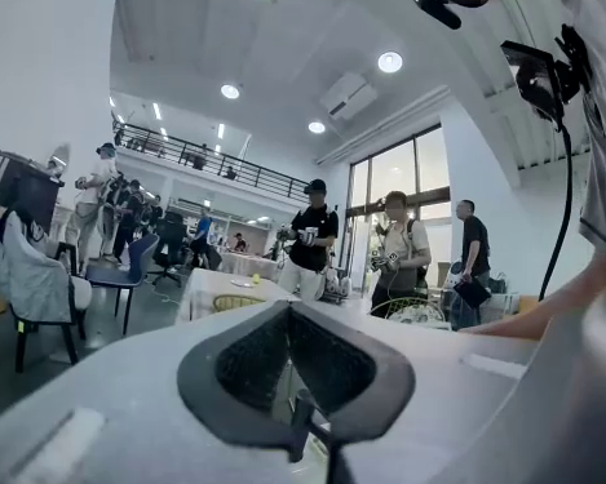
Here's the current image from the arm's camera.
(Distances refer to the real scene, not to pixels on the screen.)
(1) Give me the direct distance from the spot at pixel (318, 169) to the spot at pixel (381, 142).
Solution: I'd say 274.9 centimetres.
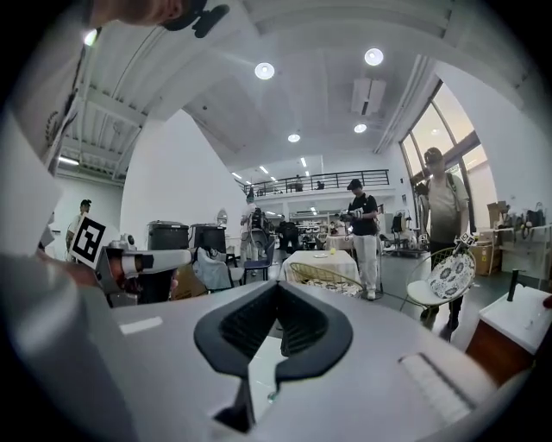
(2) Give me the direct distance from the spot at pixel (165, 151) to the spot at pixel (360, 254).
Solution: I'd say 363.5 centimetres.
